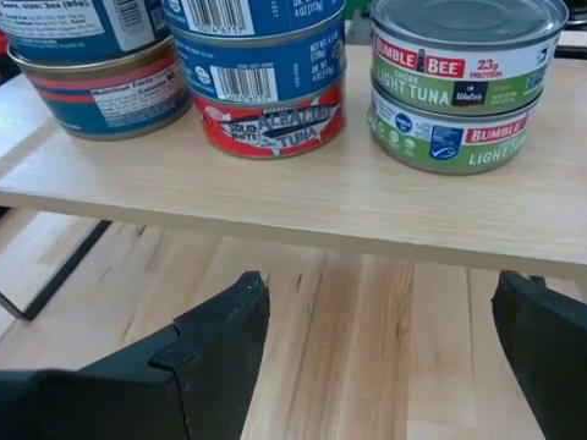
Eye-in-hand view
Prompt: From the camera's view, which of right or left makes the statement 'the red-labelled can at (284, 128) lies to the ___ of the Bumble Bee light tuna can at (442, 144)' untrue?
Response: right

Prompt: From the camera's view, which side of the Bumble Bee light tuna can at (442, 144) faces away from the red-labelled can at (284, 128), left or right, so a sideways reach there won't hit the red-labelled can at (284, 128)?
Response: right

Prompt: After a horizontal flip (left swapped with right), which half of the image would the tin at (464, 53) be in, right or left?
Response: left

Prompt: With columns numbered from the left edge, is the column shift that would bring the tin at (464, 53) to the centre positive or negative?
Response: negative

